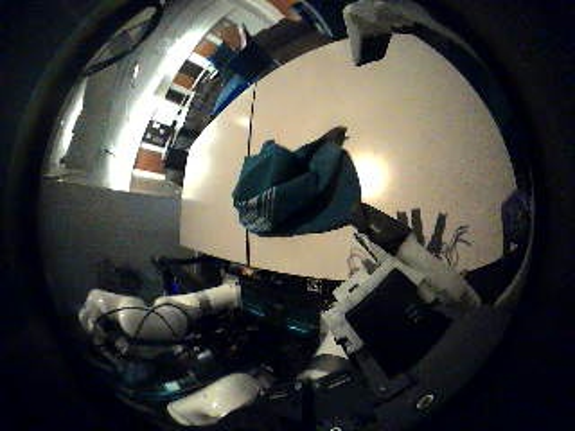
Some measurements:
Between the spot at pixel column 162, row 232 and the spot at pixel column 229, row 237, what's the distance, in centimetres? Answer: 202.4 centimetres
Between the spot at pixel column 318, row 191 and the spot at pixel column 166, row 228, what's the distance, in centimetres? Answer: 238.2 centimetres
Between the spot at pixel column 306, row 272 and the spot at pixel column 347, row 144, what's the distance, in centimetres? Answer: 29.8 centimetres
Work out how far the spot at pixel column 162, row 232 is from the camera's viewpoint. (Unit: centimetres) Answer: 160.8 centimetres
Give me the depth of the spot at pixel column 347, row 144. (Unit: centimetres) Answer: 25.9 centimetres
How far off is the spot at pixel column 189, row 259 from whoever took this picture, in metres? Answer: 1.108 metres
